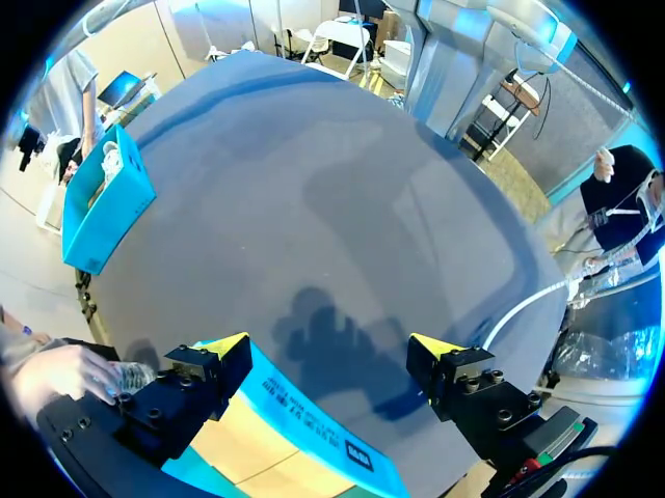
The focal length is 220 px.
Say the depth of the spot at pixel (389,108). In m, please. Leave out the unit.
=> 0.493
Say which is more distant from the camera: the spot at pixel (408,132) or the spot at pixel (467,261).
=> spot at pixel (408,132)
what depth is the spot at pixel (375,432) at
In m, please. Leave out the unit.
=> 0.284
i need the depth for the spot at pixel (379,185)
In m, please. Leave out the unit.
=> 0.416
How far away does the spot at pixel (321,72) sit from the point where this was shot? In m, please. Leave out the unit.
=> 0.551
